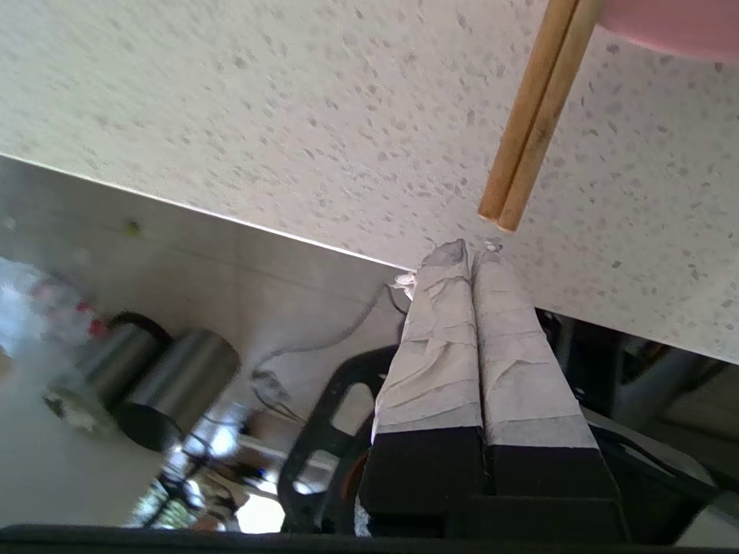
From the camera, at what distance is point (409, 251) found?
22.5cm

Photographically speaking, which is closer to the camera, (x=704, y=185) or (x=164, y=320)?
(x=704, y=185)

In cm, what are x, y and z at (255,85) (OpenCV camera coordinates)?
(-4.4, -7.5, 20.1)

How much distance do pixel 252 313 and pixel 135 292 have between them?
338 millimetres

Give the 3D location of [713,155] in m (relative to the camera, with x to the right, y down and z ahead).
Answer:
(0.123, -0.044, 0.168)

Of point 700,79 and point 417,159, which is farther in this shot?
point 417,159

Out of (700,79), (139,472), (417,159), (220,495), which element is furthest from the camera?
(220,495)

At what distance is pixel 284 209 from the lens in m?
0.23

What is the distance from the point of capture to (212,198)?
0.780 feet

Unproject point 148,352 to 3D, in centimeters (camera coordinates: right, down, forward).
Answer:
(-61.5, 21.3, 146.6)

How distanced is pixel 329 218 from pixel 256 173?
0.04 metres

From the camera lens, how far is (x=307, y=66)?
0.19m

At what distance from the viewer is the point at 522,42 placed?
0.17 meters

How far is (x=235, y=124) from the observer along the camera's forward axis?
21.3 centimetres

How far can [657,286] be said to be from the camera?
20.1cm

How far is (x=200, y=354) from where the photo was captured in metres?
1.43

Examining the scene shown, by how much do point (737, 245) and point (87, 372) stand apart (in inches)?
57.68

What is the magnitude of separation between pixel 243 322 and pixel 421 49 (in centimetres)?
131.4

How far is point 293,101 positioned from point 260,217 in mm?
58

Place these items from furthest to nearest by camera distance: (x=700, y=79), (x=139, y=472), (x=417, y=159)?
(x=139, y=472) → (x=417, y=159) → (x=700, y=79)

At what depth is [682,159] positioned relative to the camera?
0.17 metres

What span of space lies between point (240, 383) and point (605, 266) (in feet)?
4.83

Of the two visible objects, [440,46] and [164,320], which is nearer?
[440,46]
